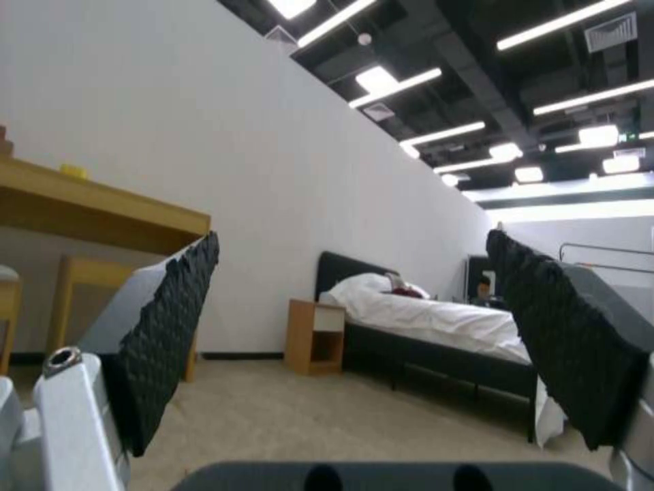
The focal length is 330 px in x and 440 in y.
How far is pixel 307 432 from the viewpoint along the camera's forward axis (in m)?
1.536

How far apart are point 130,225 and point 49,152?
54.4cm

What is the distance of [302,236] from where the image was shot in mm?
3162

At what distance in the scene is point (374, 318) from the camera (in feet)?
9.038

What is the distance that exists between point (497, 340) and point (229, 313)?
6.347 ft

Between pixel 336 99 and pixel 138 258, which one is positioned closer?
pixel 138 258

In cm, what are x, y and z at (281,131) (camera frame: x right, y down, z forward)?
(-42.1, -76.0, 300.2)

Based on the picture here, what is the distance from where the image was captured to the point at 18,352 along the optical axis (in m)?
1.789

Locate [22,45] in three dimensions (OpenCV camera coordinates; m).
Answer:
(-1.668, -0.809, 1.804)

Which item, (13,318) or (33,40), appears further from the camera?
(33,40)

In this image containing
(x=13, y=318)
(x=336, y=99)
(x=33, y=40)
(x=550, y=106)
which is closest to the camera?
(x=13, y=318)

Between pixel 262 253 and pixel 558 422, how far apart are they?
7.286 ft

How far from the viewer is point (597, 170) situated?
6942mm

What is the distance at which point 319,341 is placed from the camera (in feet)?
9.057

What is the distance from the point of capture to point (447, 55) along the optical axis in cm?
487.9

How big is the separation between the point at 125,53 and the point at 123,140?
42.1 cm

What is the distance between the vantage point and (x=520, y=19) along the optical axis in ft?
14.837

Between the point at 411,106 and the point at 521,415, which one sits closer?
the point at 521,415

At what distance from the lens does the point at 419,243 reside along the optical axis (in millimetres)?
4588

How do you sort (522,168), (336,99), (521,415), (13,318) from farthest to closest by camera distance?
(522,168) > (336,99) > (521,415) > (13,318)

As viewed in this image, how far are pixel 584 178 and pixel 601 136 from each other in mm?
1172

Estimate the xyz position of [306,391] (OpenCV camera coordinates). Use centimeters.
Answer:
(-14.0, 72.5, 217.3)

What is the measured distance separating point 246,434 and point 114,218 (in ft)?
3.850
